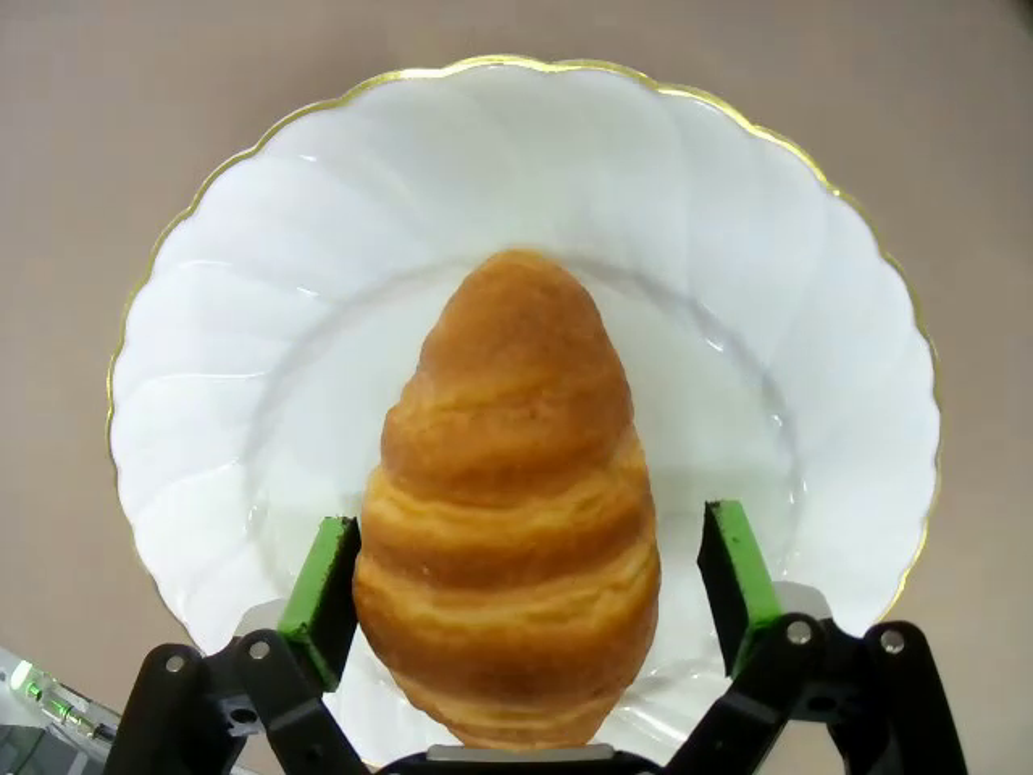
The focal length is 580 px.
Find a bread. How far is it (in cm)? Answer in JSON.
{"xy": [507, 572], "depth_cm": 9.2}
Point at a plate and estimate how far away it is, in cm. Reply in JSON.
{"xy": [769, 338], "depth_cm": 10.2}
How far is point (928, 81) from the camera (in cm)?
8.8
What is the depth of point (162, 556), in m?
0.13
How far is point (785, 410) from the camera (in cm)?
10.8
